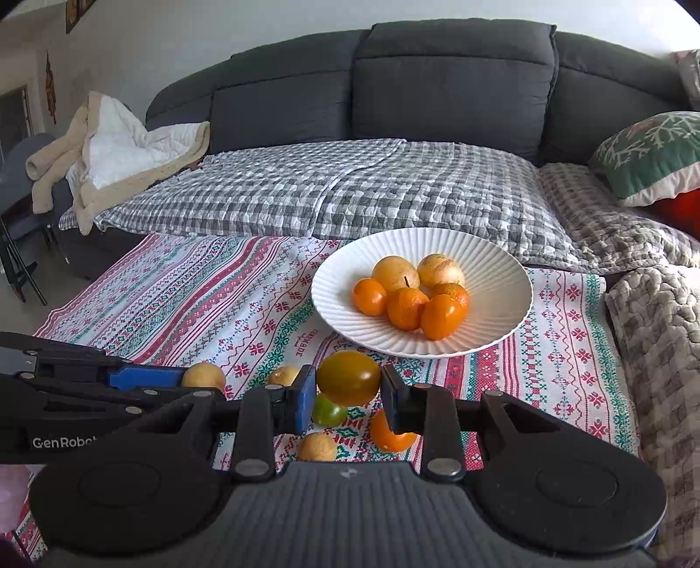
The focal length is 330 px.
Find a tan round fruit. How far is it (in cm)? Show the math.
Location: (392, 273)
Edges: (372, 278), (415, 269)
Size in pixels = sqrt((415 - 372)^2 + (278 - 269)^2) = 44 px
Physical size: about 4.1 cm
Distance from the camera = focal length * physical size / size in pixels = 330 * 4.1 / 44 = 30.7 cm
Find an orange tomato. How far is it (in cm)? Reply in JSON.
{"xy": [390, 442], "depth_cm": 19.4}
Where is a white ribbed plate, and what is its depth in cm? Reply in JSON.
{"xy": [499, 286], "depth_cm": 29.6}
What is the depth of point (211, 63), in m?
1.112
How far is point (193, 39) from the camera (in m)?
1.065
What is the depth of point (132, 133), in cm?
114.3
